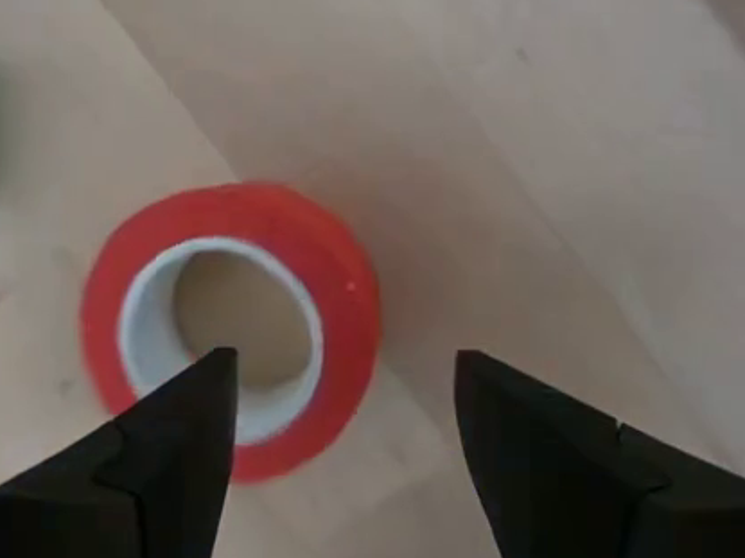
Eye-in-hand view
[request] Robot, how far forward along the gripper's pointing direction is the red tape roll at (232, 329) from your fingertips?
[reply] About 3.4 centimetres, forward only.
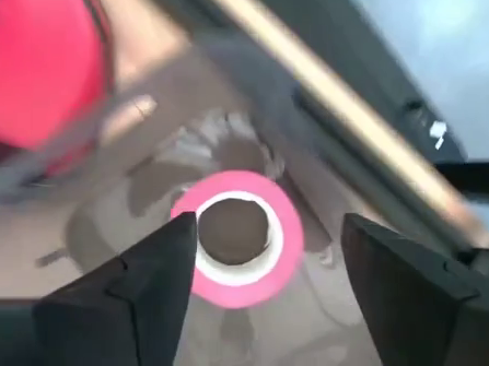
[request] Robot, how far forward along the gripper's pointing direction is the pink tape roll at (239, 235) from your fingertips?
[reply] About 6.2 centimetres, forward only.
